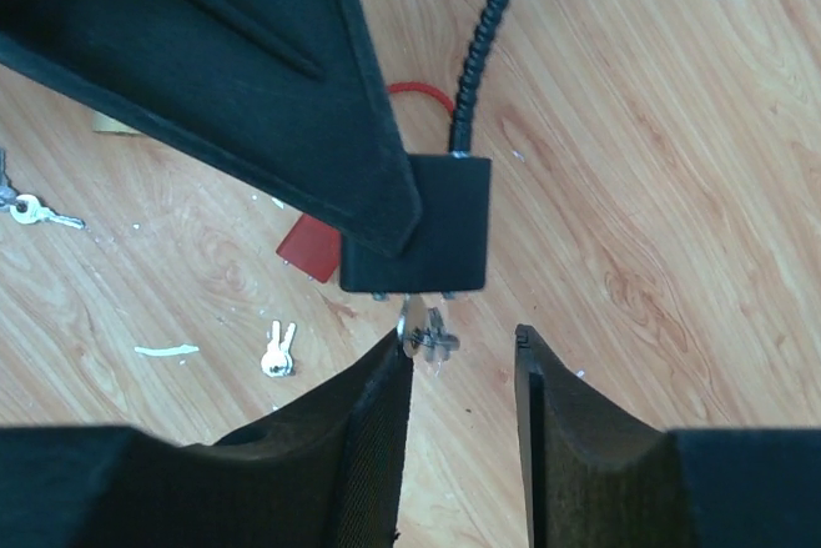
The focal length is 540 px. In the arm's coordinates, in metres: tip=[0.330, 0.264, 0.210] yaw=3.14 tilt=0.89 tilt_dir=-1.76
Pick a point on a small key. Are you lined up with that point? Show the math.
Small key: at (31, 214)
Spot straight below the gripper: (411, 300)
Gap right in the image ~ -0.208 m
Gap up in the image ~ 0.050 m
Image right, in the arm's axes = (cos(yaw), sin(yaw)) = (cos(3.14), sin(3.14)) = (-1.000, 0.002)
Image up, in the arm's axes = (-sin(yaw), cos(yaw)) = (-0.002, -1.000)
Move = gap right * image right + gap up * image up = -0.208 * (-1.000, 0.002) + 0.050 * (-0.002, -1.000) = (0.208, -0.050) m
Target = tip + move = (0.330, 0.264) + (0.208, -0.050) = (0.538, 0.214) m
Distance to move = sqrt(0.208**2 + (-0.050)**2) = 0.214 m
Lined up (within 0.02 m)? 0.214 >= 0.02, so no
